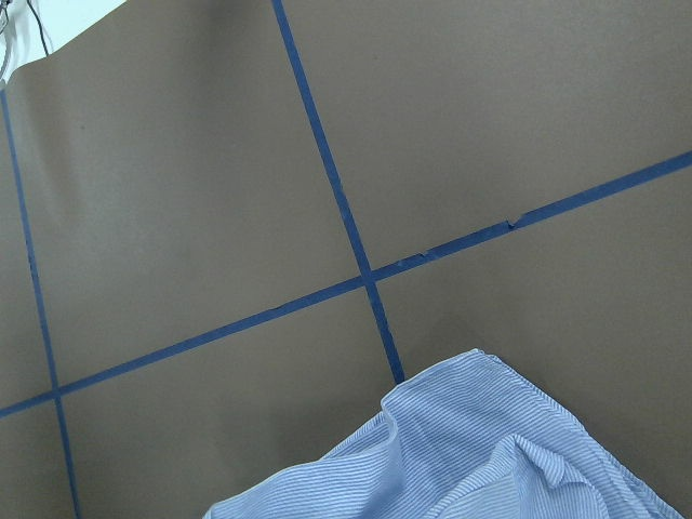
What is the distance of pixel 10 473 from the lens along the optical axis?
0.59 m

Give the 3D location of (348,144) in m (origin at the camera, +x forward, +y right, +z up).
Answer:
(0.455, 0.001, 0.103)

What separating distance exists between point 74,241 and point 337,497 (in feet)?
1.40

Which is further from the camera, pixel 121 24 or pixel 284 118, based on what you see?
pixel 121 24

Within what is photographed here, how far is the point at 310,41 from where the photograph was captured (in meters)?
0.48

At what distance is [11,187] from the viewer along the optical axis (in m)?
0.63

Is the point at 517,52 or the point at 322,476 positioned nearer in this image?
the point at 322,476

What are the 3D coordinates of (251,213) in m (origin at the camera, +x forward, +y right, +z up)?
(0.489, -0.094, 0.043)

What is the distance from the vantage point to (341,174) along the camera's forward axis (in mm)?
456

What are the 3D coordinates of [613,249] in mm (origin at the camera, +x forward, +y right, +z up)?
(368, 196, 6)

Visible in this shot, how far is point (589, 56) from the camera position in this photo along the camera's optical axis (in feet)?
1.26

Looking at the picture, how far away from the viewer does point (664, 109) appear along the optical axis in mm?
362

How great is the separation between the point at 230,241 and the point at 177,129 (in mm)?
142

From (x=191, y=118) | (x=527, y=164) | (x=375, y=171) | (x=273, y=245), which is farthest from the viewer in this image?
(x=191, y=118)

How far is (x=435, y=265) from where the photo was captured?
41.7 centimetres

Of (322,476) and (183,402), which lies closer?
(322,476)

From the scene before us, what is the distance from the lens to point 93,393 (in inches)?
21.62

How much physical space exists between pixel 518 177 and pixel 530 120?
0.152 feet

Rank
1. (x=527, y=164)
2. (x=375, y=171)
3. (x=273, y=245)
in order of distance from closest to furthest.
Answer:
(x=527, y=164)
(x=375, y=171)
(x=273, y=245)

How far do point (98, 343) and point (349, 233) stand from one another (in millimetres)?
317

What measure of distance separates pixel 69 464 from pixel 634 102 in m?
0.65

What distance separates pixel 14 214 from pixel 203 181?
288mm

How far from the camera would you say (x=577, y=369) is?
1.217ft
